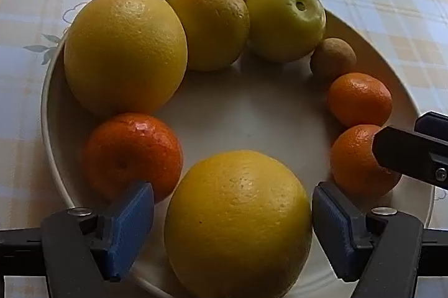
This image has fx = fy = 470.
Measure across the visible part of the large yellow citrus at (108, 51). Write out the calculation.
True size ~ 5.2 cm
Edge pixels: (63, 55), (186, 46)
Size in the image = sqrt((186 - 63)**2 + (55 - 46)**2) = 123 px
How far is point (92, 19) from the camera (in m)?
0.183
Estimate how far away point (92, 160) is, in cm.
17.1
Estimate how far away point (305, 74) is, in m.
0.271
